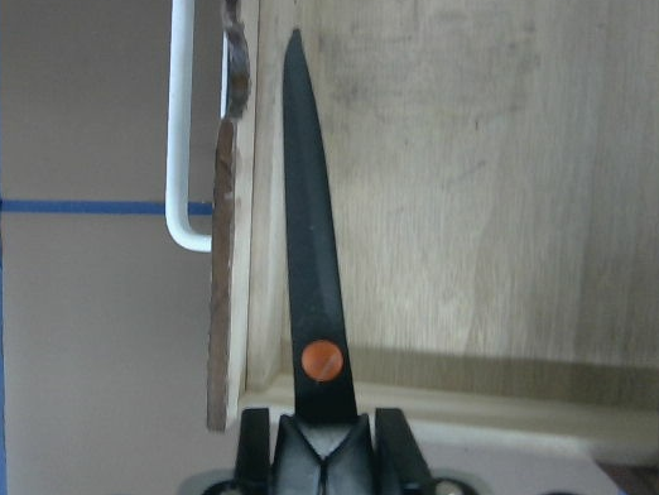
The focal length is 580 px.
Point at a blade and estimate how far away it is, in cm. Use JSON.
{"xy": [325, 400], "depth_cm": 14.4}
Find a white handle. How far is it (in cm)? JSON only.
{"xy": [184, 234], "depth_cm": 30.0}
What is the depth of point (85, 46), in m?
0.45
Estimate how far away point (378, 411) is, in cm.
15.5
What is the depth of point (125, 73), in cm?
44.8
